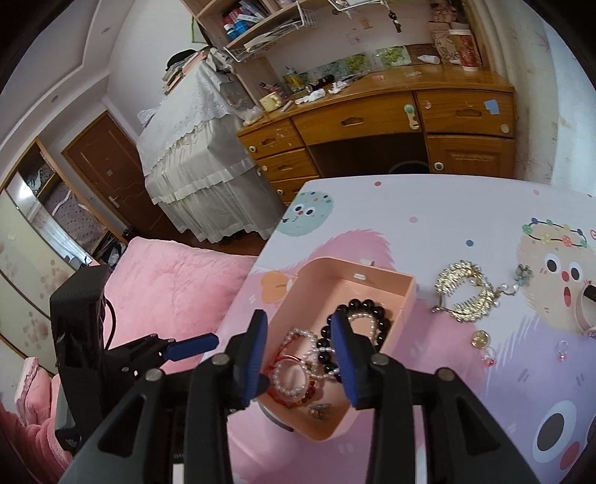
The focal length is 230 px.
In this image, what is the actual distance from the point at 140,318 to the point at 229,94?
1.18 m

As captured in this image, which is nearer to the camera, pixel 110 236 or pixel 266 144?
pixel 266 144

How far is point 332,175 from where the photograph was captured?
1.04m

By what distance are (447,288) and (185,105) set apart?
4.878ft

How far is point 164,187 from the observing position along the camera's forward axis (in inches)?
63.32

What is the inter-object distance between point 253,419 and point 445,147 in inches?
33.95

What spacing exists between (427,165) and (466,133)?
22.5cm

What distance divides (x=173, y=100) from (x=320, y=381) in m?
1.66

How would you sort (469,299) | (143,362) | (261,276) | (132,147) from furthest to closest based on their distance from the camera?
(132,147)
(261,276)
(469,299)
(143,362)

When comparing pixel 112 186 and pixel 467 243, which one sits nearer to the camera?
pixel 467 243

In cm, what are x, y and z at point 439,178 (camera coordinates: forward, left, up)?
(31.1, -23.4, 13.0)

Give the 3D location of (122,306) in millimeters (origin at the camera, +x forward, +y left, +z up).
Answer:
(935, 951, -271)

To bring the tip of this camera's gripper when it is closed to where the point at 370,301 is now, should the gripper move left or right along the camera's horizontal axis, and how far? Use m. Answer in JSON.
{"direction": "right", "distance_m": 0.076}

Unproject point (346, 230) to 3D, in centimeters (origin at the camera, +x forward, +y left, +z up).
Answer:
(33.9, -7.3, 3.9)

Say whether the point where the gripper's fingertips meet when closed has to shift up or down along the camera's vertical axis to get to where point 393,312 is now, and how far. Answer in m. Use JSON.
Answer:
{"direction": "down", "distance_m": 0.025}

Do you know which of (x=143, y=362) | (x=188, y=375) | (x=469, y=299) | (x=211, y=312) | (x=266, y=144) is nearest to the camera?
(x=188, y=375)

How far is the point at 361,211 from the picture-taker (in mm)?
349

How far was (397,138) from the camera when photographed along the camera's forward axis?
2.291ft

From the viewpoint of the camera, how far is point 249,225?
1.51 metres

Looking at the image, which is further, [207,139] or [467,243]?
[207,139]

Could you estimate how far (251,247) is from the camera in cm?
153.7

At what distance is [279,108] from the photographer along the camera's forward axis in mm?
894

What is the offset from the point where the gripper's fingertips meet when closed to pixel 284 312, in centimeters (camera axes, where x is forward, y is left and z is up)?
(12.8, 1.8, -2.8)

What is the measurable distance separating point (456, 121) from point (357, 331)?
0.70 meters

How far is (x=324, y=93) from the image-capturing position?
0.71 metres

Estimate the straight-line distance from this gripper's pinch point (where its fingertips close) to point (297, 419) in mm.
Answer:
139

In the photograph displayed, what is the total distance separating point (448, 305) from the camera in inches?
7.93
